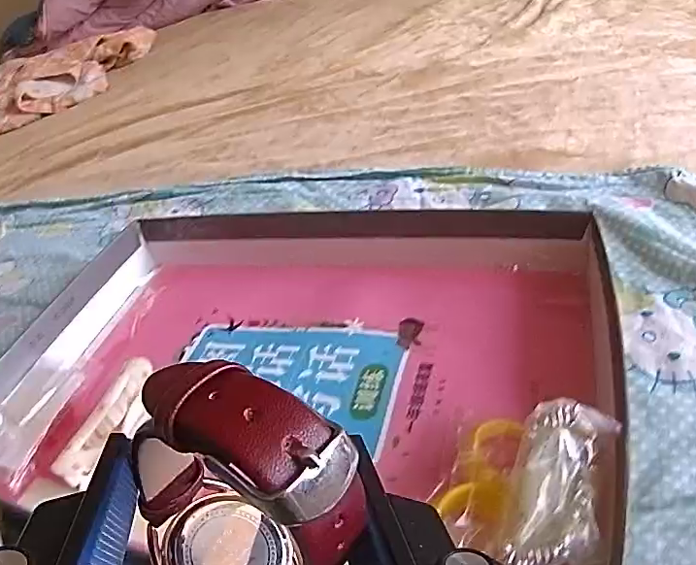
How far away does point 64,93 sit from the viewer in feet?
3.08

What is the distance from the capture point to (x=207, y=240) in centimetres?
38.8

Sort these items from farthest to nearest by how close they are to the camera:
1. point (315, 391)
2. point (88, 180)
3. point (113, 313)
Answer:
point (88, 180), point (113, 313), point (315, 391)

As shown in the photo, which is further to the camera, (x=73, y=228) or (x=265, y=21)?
(x=265, y=21)

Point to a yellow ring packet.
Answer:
(483,482)

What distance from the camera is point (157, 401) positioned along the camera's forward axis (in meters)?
0.10

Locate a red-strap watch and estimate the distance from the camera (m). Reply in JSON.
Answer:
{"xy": [250, 473], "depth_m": 0.094}

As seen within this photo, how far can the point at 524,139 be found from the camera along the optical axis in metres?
0.48

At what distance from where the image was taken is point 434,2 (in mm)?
978

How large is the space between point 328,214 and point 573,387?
17.7 cm

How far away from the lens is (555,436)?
0.648 feet

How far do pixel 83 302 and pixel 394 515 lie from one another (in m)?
0.31

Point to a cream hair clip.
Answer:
(100, 434)

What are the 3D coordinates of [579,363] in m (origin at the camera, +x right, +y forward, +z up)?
(0.113, 0.272, -0.037)

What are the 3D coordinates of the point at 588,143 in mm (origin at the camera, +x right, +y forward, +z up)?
(205, 463, 115)

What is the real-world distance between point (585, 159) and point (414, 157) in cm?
14.1

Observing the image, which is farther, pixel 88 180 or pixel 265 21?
pixel 265 21

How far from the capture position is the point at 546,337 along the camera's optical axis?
0.29 meters

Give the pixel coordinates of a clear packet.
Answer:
(556,482)

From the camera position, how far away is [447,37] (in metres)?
0.77

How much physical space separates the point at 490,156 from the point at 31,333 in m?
0.36
